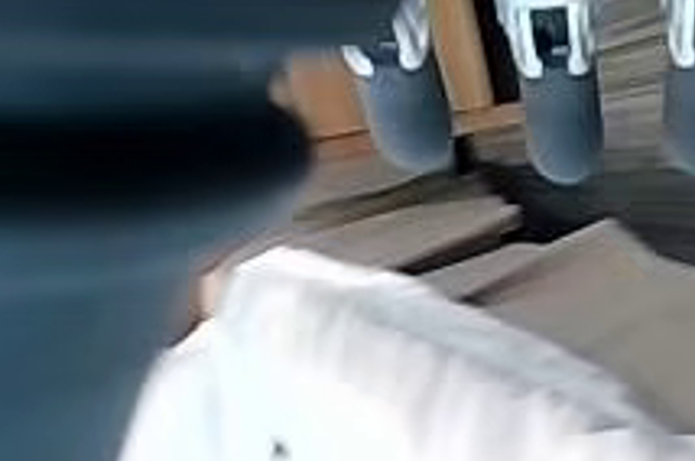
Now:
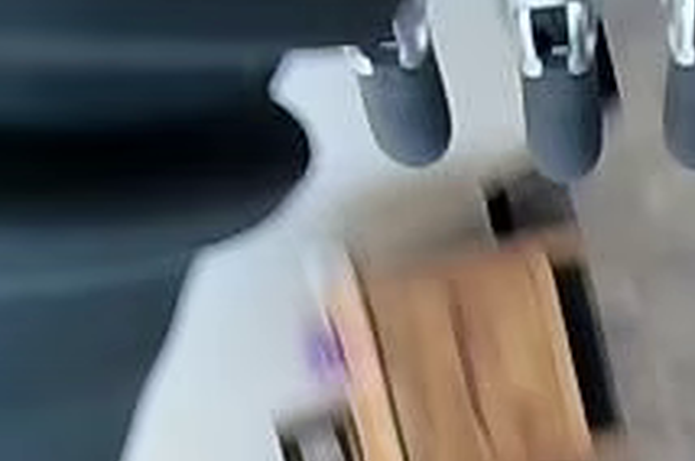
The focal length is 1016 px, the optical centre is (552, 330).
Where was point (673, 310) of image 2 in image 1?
out of view
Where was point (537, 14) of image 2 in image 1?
on the gripper
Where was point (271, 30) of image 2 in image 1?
on the gripper
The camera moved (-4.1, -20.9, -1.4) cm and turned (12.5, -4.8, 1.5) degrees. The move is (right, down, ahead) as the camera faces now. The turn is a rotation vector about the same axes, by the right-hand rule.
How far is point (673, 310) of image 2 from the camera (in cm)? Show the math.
In image 1: out of view, so can't triangulate
Depth ≈ 144.7 cm
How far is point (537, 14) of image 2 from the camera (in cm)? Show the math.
In image 1: it moves with the camera, so can't triangulate
Depth ≈ 14.4 cm
